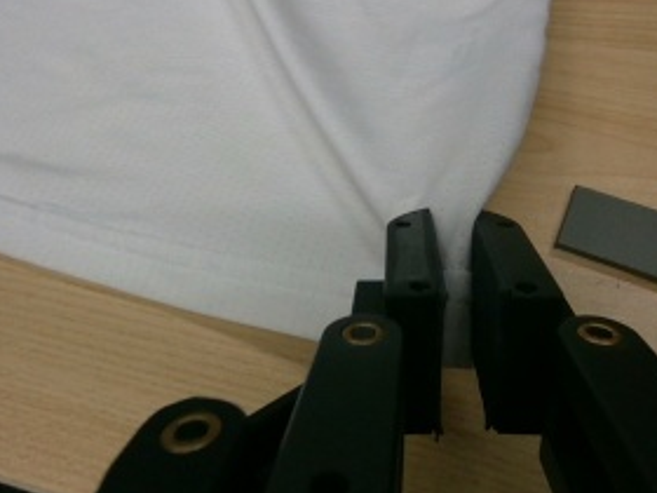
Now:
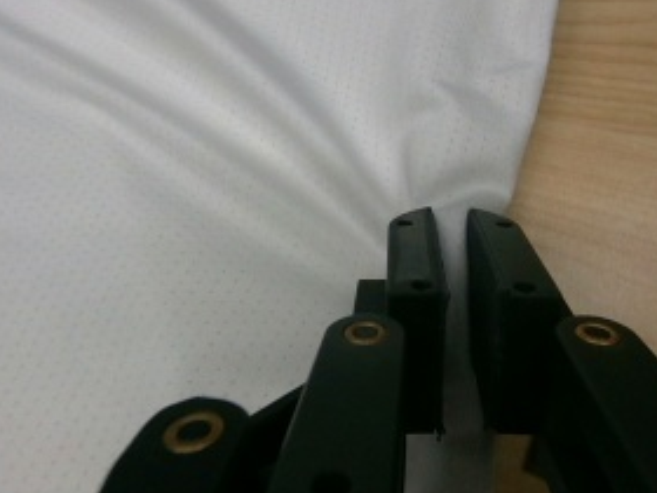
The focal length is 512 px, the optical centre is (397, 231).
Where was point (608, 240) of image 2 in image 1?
[604, 116]
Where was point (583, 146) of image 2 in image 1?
[583, 57]
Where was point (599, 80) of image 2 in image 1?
[594, 14]
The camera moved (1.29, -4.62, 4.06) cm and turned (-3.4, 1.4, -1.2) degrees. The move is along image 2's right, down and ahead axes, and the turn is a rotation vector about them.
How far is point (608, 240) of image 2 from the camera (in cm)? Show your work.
Match in image 1: (604, 116)
Lens distortion: small
With the camera's turn undone = (604, 116) rotated by (3.4, -1.4, 1.2) degrees = (595, 89)
Parallax in y = 89 - 240 = -151 px
Pixels from centre = 89 - 231 = -142 px
Depth = (focal length * move down - pixels from centre * move ahead) / parallax = (512 * (-4.62) - (-142) * 4.06) / (-151) = (-2365.44 - (-576.52)) / (-151) = -1788.92 / (-151) = 11.8 cm
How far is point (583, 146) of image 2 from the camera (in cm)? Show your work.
Match in image 1: (583, 57)
Lens distortion: small
With the camera's turn undone = (583, 57) rotated by (3.4, -1.4, 1.2) degrees = (577, 28)
Parallax in y = 28 - 146 = -118 px
Pixels from centre = 28 - 231 = -203 px
Depth = (focal length * move down - pixels from centre * move ahead) / parallax = (512 * (-4.62) - (-203) * 4.06) / (-118) = (-2365.44 - (-824.18)) / (-118) = -1541.26 / (-118) = 13.1 cm
